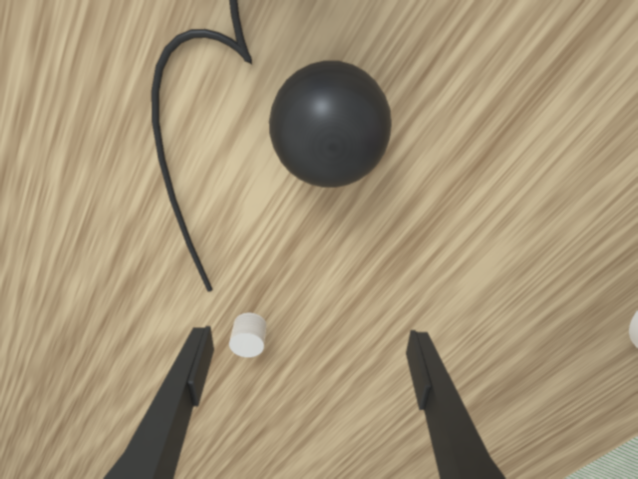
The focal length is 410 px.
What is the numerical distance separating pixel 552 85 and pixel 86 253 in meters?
0.34

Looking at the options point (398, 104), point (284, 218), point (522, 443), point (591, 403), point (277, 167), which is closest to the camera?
point (398, 104)

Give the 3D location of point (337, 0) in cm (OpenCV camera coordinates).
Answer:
(1.0, -12.9, 22.0)

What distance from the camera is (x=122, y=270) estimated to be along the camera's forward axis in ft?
1.03

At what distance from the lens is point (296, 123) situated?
195 millimetres

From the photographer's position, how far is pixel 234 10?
0.714ft

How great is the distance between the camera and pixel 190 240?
0.975 feet

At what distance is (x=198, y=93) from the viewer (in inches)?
9.63

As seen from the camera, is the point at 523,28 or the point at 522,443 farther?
the point at 522,443

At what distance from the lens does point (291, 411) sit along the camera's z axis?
0.41 meters

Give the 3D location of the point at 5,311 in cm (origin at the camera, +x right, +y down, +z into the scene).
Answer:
(-26.0, 6.0, 33.6)

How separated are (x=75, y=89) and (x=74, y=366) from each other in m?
0.26

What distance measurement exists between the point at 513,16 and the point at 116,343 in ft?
1.25

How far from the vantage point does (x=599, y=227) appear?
298 mm

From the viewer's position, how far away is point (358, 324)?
348mm

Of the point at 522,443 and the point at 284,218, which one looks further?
the point at 522,443

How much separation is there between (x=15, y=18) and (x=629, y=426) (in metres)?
0.63
